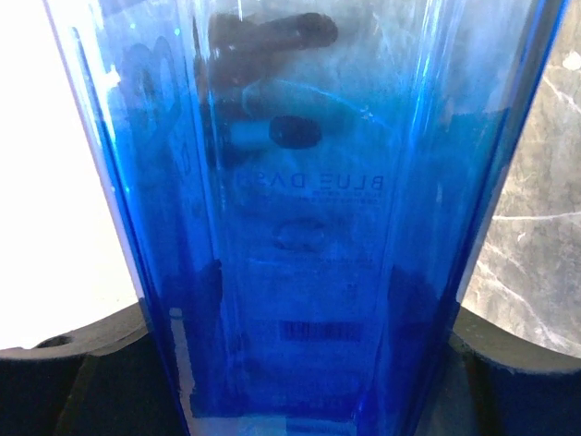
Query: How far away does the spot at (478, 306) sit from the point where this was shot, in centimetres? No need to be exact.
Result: 25
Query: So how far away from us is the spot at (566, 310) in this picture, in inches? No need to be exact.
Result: 8
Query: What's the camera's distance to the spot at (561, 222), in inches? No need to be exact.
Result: 8
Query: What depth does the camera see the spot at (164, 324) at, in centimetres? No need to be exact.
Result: 8
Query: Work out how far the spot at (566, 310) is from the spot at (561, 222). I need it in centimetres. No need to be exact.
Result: 5
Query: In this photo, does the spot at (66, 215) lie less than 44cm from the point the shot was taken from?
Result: no
